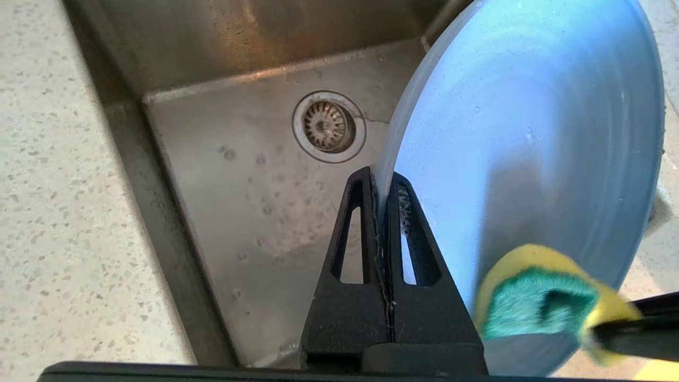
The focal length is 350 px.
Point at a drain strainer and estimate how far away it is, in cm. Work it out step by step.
Pixel: (329, 123)
Opposite edges: (329, 92), (329, 162)
Size in pixels = 162 - 92 = 70 px
Physical size ≈ 11.4 cm
Depth = focal length · physical size / size in pixels = 350 · 11.4 / 70 = 57.0 cm
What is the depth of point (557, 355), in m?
0.187
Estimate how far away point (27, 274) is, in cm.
19.8
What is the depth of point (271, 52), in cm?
47.3
